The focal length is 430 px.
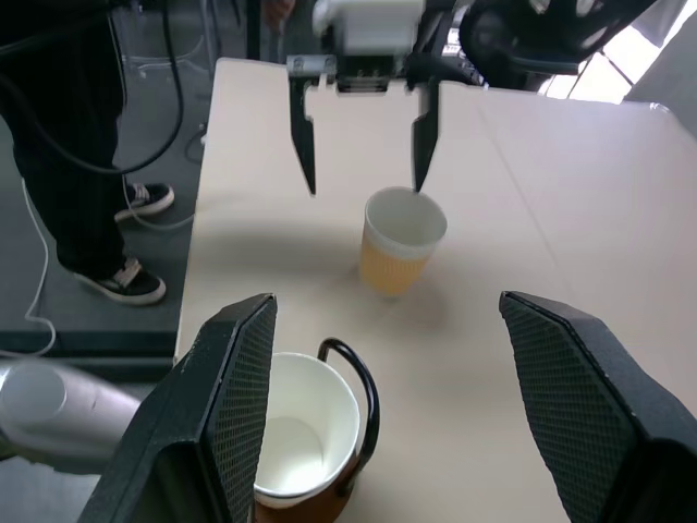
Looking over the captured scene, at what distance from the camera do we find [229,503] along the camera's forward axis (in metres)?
0.066

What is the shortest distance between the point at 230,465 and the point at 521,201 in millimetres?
553

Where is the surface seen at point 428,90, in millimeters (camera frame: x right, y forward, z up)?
(56, 279, 112)

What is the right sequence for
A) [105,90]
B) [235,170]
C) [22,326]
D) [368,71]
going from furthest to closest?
[22,326]
[105,90]
[235,170]
[368,71]

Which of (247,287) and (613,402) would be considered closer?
(613,402)

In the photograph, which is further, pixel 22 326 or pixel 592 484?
pixel 22 326

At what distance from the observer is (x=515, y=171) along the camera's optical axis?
0.588 metres

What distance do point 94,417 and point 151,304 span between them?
2.680 ft

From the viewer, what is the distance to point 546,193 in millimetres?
569

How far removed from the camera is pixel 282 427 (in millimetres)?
309

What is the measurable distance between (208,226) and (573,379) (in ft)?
1.330

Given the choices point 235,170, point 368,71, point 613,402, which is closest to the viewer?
point 613,402

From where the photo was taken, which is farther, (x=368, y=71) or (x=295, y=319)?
(x=295, y=319)

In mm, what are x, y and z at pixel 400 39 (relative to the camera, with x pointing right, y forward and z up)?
(32, 240, 126)

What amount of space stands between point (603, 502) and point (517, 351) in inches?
1.44

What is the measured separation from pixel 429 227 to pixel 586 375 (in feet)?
1.043

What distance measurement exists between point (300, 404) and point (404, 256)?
14.6 centimetres

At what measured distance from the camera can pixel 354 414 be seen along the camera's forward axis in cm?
23.6

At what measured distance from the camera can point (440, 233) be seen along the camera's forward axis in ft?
1.190

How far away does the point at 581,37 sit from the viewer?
104.1 cm

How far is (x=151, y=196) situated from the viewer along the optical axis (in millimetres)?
1371

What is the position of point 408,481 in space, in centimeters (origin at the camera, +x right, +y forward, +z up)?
(4.8, 31.2, -15.9)

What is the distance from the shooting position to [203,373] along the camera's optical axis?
6.7 cm
